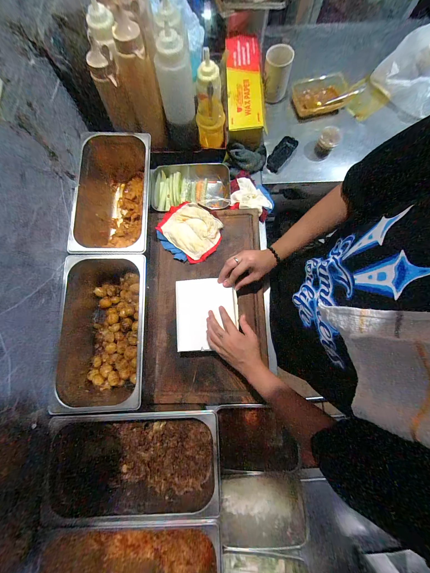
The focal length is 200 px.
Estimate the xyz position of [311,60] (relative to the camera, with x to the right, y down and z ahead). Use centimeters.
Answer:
(40.0, -93.5, 89.2)

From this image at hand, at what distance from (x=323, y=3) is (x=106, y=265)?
2.023 m

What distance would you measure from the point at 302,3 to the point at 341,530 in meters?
2.216

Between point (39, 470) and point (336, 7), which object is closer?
point (39, 470)

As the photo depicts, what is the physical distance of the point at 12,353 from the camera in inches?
12.44

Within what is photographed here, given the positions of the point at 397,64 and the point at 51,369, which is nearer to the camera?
the point at 51,369

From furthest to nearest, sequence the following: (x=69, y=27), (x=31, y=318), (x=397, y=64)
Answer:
(x=397, y=64) → (x=69, y=27) → (x=31, y=318)

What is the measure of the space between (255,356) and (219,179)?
0.528 metres

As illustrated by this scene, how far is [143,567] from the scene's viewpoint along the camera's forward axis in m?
0.402

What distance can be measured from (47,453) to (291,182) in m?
0.895

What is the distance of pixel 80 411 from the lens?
0.376 m

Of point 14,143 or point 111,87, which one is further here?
point 111,87

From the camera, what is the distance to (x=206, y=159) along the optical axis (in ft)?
2.136

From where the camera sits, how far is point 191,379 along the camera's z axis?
500 millimetres

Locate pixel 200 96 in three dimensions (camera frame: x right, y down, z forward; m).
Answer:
(-0.039, -0.506, 0.565)

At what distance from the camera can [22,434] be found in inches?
13.04

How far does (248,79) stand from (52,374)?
88.8 centimetres

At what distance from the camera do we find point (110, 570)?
15.69 inches

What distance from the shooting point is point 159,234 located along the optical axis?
565 millimetres

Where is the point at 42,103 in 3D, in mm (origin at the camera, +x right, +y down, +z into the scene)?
(-335, -354, 404)

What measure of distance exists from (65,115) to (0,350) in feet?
1.655

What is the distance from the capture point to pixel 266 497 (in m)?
0.447

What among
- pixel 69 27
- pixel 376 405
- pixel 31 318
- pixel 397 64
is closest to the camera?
pixel 376 405
